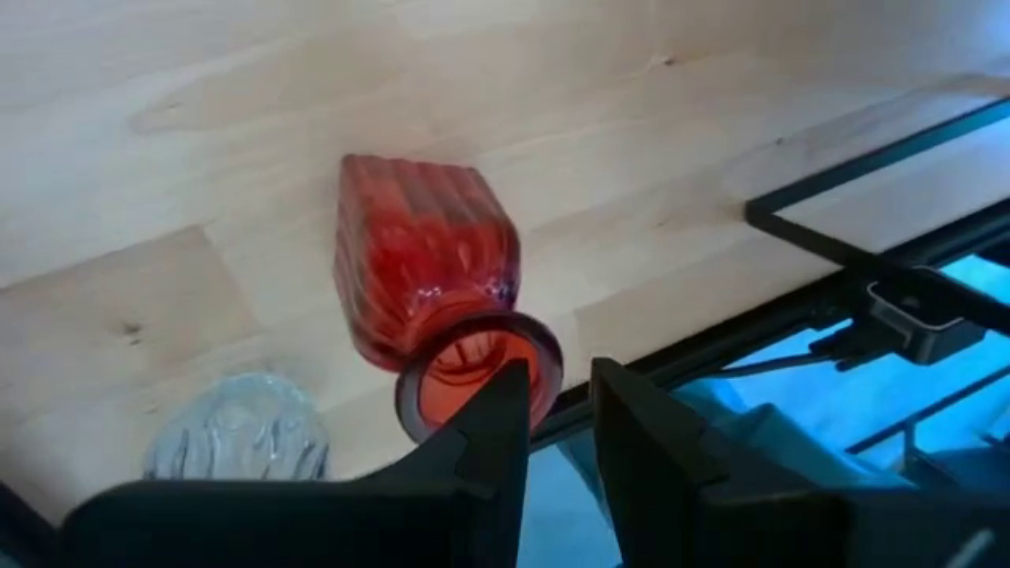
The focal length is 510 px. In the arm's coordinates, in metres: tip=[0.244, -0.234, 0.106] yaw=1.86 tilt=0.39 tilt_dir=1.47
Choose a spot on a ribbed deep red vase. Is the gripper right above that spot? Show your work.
Ribbed deep red vase: at (420, 259)
Where the gripper would land: (436, 216)
Gap right in the image: about -0.020 m
Gap up in the image: about 0.014 m, after correcting for the viewing angle (in raw pixels, the point is below the landing spot)
Image right, in the arm's axes = (cos(yaw), sin(yaw)) = (cos(1.86), sin(1.86)) = (-0.285, 0.958)
Image up, in the arm's axes = (-sin(yaw), cos(yaw)) = (-0.958, -0.285)
Move = gap right * image right + gap up * image up = -0.020 * (-0.285, 0.958) + 0.014 * (-0.958, -0.285) = (-0.008, -0.023) m
Target = tip + move = (0.244, -0.234) + (-0.008, -0.023) = (0.236, -0.257) m
Distance to move = sqrt((-0.008)^2 + (-0.023)^2) = 0.024 m
Lined up (within 0.02 m)? 0.024 >= 0.02, so no
